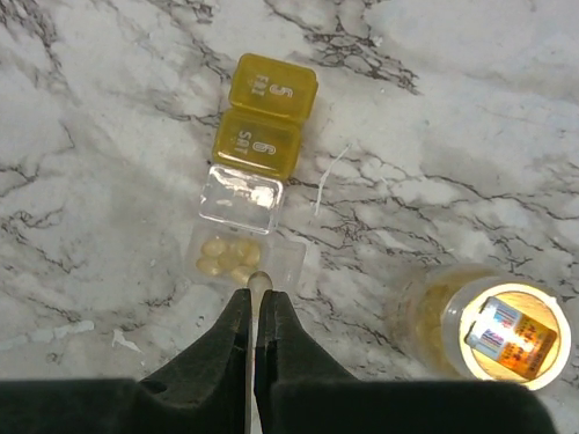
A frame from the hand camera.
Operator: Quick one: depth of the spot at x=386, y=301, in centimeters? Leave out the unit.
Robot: 23.9
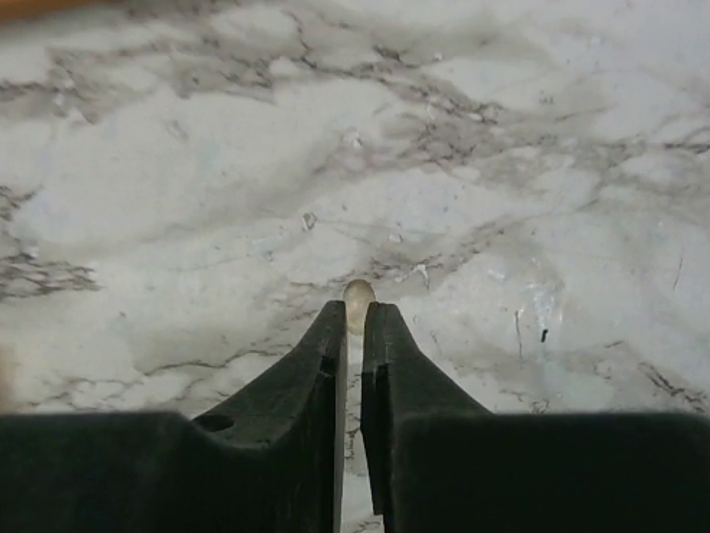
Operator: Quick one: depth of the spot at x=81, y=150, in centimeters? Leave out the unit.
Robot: 27.8
